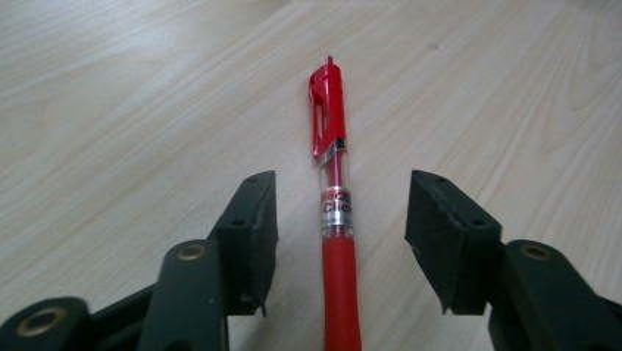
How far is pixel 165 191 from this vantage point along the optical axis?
0.420 ft

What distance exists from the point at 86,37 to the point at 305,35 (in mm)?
114

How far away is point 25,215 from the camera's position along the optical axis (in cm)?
11.9

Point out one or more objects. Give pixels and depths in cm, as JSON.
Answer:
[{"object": "red pen", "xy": [334, 198], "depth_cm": 12.3}, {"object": "wooden table", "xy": [111, 110], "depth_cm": 14.4}]

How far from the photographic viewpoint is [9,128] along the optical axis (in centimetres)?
13.5

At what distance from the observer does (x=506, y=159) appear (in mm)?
152

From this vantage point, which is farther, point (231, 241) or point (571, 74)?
point (571, 74)

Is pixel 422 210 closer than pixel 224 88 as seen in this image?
Yes

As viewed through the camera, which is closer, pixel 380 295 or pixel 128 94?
pixel 380 295

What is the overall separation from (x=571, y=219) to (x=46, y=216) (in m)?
0.216

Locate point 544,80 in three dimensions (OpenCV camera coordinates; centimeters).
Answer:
(13.5, -5.5, 18.3)

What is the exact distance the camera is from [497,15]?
0.209 meters

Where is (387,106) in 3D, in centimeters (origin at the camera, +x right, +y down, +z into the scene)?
(3.8, -3.5, 16.1)

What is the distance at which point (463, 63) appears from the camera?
182mm

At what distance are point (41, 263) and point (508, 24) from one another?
27.4 centimetres

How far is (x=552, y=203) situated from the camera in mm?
143

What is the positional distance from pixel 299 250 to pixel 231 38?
0.122 meters

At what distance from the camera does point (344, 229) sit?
118mm
